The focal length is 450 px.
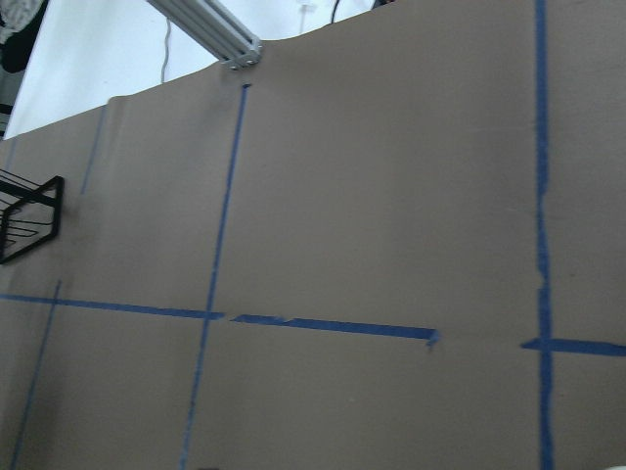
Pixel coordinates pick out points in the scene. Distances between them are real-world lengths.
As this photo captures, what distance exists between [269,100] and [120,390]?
46.0cm

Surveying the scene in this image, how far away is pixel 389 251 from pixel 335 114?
0.647 ft

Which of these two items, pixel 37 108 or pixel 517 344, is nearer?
pixel 517 344

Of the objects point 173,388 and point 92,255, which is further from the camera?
point 92,255

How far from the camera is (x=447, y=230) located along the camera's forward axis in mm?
437

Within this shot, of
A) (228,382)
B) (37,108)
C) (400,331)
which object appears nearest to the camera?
(400,331)

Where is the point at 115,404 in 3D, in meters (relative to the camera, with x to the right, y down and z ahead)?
(-0.280, 0.242, 0.638)

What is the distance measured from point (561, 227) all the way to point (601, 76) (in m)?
0.141

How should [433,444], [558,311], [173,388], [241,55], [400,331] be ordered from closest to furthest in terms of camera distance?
[558,311], [433,444], [400,331], [173,388], [241,55]

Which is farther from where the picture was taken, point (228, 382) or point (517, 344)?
point (228, 382)

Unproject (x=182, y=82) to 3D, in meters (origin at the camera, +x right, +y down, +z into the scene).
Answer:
(-0.226, -0.258, 0.775)

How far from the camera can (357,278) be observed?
47.7 centimetres

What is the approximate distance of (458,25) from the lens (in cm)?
49.6

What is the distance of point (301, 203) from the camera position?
550 mm

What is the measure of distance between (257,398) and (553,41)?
0.474 meters

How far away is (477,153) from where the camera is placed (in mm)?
442

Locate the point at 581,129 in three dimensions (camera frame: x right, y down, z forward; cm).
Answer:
(23.3, -9.1, 39.4)

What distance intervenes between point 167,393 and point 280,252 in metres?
0.240

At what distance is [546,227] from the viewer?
1.274 feet

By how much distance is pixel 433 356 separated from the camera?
16.15 inches

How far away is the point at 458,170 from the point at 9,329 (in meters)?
0.889

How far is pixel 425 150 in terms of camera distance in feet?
1.556

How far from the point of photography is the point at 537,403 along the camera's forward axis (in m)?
0.355
